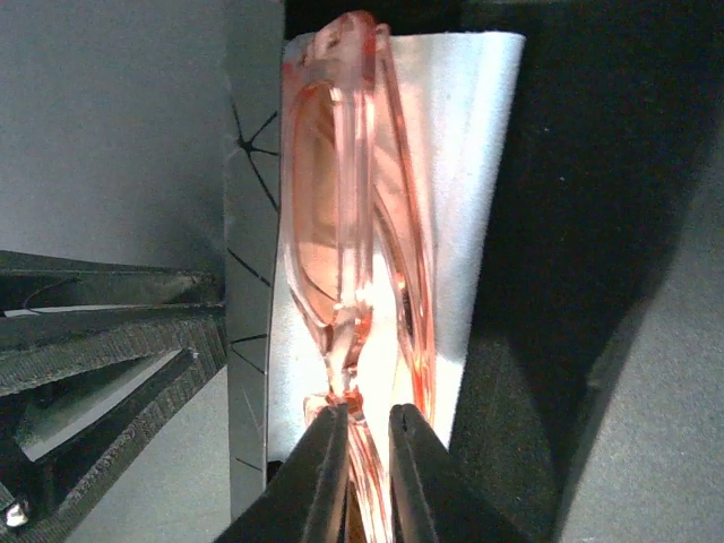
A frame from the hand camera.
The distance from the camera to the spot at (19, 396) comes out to 12.6 centimeters.
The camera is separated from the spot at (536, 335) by 11.4 centimeters.
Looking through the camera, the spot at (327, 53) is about 10.2 centimeters away.
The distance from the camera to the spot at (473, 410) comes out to 12.8 centimeters.
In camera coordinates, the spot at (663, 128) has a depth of 9.1 centimeters.
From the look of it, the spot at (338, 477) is 7.1 centimeters from the camera.
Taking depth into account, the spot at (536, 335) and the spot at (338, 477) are 6.8 centimeters apart.
